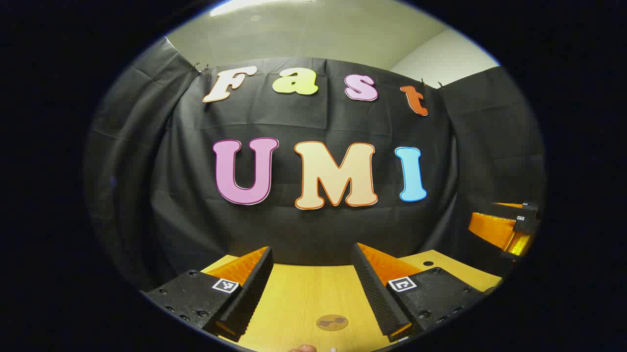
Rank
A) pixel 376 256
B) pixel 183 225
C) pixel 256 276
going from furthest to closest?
pixel 183 225
pixel 376 256
pixel 256 276

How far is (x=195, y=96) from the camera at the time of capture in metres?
0.468

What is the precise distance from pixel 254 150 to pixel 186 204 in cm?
39.3

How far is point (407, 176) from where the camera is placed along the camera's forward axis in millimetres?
534

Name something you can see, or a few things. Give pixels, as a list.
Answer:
- coaster [332,322]

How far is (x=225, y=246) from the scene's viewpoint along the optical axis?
1.699 ft

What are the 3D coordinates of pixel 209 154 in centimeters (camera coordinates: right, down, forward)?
(-39.8, -10.6, 50.4)

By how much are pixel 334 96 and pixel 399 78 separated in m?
0.401

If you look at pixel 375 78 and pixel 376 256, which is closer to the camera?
pixel 376 256

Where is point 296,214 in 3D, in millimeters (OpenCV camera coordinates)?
(-55, 140, 521)

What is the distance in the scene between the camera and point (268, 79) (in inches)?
20.22

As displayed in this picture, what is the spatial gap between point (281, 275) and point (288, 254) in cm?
10.1

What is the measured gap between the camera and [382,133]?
53.2cm

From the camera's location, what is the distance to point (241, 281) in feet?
0.230

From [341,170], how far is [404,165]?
0.858ft

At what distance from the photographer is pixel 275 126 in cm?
51.5

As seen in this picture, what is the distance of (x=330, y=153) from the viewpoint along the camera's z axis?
0.515m
